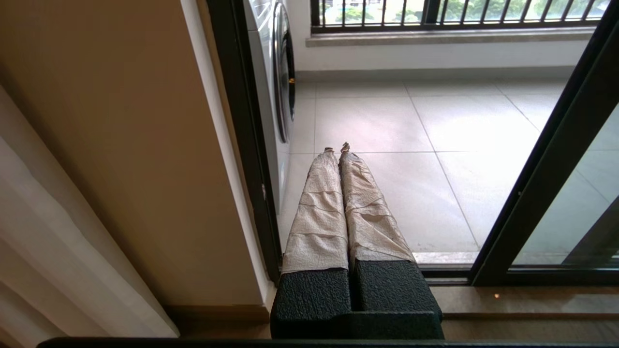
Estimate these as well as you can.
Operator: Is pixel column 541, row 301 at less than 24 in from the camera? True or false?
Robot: False
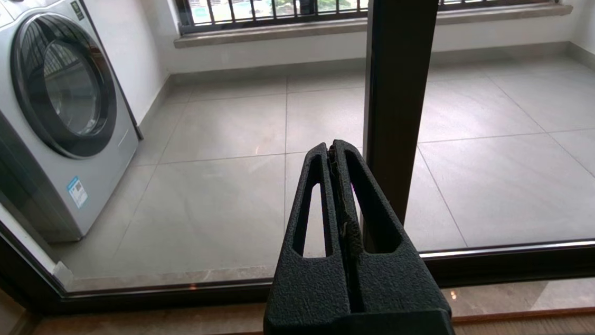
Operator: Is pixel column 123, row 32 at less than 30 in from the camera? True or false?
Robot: False
